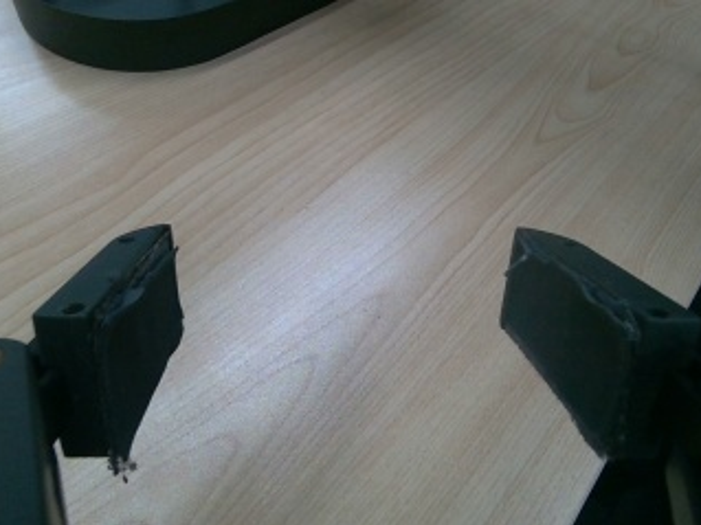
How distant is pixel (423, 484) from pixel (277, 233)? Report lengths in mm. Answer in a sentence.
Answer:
I get 113 millimetres.
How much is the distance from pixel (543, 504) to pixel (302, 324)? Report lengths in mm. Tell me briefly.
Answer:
About 104 millimetres apart.
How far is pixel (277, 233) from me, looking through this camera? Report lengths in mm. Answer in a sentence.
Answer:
The depth is 208 millimetres.
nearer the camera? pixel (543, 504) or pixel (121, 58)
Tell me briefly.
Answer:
Pixel (543, 504), it seems.
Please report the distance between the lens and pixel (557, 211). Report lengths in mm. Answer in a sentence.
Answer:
Pixel (557, 211) sits about 244 millimetres away.
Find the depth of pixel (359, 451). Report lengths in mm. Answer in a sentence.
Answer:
I'd estimate 164 millimetres.
